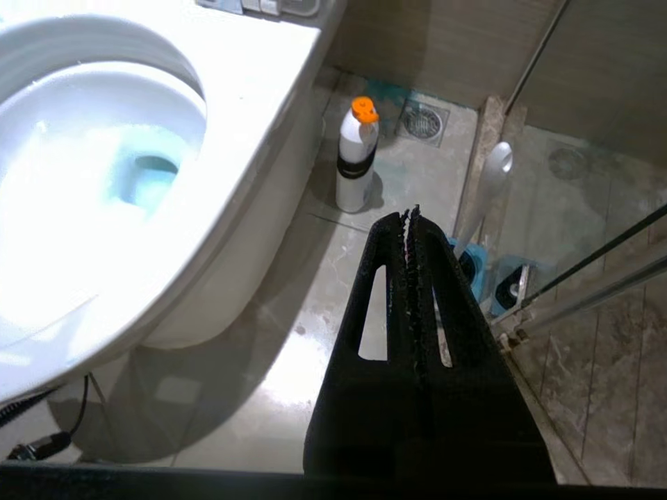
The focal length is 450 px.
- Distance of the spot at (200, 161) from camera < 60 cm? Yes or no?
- yes
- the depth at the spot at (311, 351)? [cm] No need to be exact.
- 78 cm
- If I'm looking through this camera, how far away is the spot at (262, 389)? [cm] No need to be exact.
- 76 cm
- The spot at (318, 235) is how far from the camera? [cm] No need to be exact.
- 86 cm
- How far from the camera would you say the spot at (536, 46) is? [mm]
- 777 mm
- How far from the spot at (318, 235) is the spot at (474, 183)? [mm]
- 318 mm
